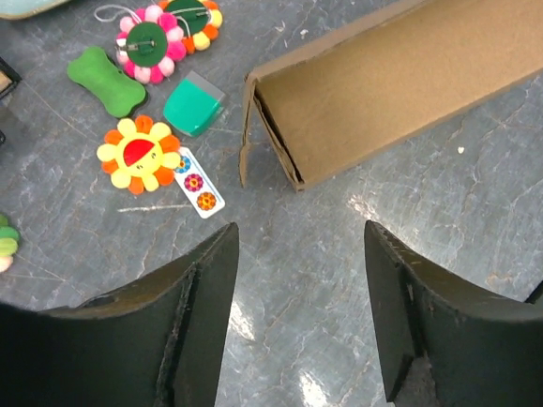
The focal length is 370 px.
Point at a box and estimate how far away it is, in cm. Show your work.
Pixel: (424, 59)
Edge pixels: (389, 5), (444, 119)
Apparent span = √((444 − 389)² + (119 − 5)²) = 127 px
True span ≈ 6.0 cm
Distance from the camera = focal length × true span ÷ apparent span = 370 × 6.0 ÷ 127 = 17.5 cm
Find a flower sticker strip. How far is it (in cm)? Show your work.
Pixel: (192, 179)
Edge pixels: (180, 161), (214, 212)
Apparent span = √((214 − 180)² + (212 − 161)²) = 61 px
True span ≈ 5.9 cm
Distance from the camera = focal length × true span ÷ apparent span = 370 × 5.9 ÷ 61 = 35.8 cm
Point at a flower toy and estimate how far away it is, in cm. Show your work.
Pixel: (138, 154)
Edge pixels: (103, 169), (176, 138)
Apparent span = √((176 − 103)² + (169 − 138)²) = 79 px
True span ≈ 6.9 cm
Distance from the camera = focal length × true span ÷ apparent span = 370 × 6.9 ÷ 79 = 32.3 cm
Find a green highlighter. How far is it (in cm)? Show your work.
Pixel: (192, 106)
Edge pixels: (176, 129), (210, 83)
Apparent span = √((210 − 176)² + (129 − 83)²) = 57 px
True span ≈ 5.3 cm
Distance from the camera = focal length × true span ÷ apparent span = 370 × 5.3 ÷ 57 = 34.4 cm
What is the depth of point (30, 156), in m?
0.340
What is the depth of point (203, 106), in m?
0.339
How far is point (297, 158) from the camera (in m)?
0.179
